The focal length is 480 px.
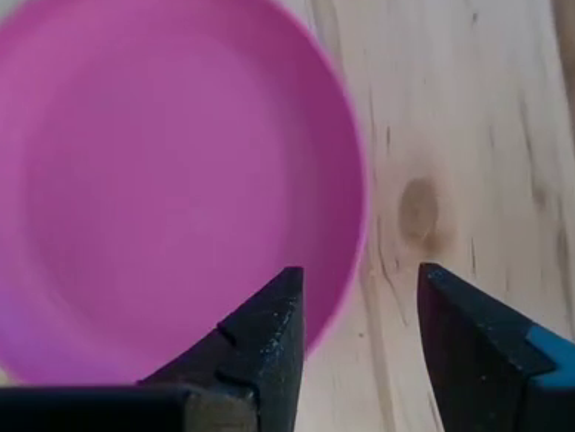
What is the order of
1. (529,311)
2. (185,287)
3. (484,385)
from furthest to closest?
(185,287)
(529,311)
(484,385)

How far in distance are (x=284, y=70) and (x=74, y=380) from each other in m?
0.168

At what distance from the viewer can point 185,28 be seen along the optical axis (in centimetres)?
21.6

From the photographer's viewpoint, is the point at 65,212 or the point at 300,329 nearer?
the point at 300,329

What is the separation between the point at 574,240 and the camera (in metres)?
0.188

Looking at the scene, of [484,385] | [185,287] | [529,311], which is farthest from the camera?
[185,287]

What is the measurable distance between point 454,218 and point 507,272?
3.1 cm

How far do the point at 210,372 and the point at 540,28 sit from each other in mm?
196

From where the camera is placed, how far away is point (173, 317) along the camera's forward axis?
0.224 m

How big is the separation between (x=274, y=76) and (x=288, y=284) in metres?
0.134

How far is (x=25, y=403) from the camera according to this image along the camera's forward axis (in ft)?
0.118

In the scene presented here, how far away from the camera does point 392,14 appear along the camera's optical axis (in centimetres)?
20.2

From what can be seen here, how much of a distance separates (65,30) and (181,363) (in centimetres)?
21.0

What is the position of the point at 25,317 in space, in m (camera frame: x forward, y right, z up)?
(0.235, -0.123, -0.048)

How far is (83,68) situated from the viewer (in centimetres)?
23.1

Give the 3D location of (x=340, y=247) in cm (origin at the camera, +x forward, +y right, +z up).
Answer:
(19.1, 2.2, -1.3)

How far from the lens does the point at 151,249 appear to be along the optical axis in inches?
8.93

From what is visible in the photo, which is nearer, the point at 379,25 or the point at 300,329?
the point at 300,329

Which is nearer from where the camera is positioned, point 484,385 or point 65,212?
point 484,385

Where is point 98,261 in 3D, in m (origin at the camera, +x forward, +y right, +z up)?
(0.233, -0.089, -0.021)

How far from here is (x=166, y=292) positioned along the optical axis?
0.225 m

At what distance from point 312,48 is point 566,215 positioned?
0.124 metres

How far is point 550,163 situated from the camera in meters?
0.189
